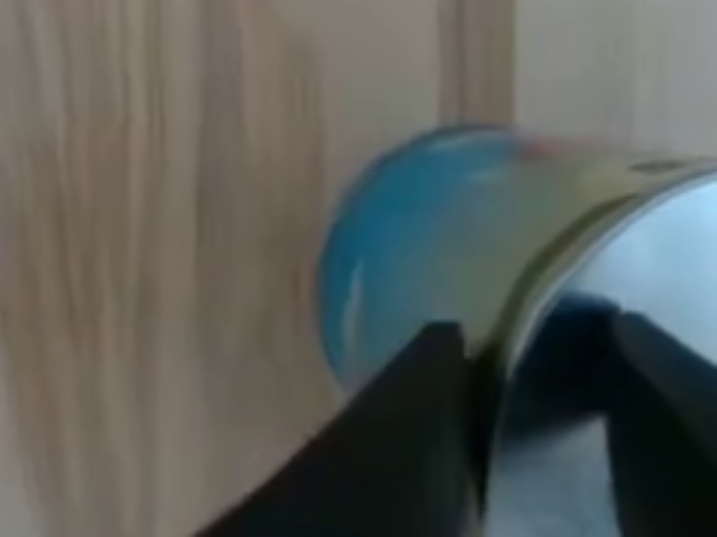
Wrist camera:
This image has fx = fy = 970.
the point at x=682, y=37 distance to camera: 7.7 inches.
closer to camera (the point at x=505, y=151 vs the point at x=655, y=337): The point at x=655, y=337.
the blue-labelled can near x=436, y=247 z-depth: 5.3 inches.
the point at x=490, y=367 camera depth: 4.1 inches.
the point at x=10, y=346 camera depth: 7.1 inches.
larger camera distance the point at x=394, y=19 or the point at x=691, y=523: The point at x=394, y=19.
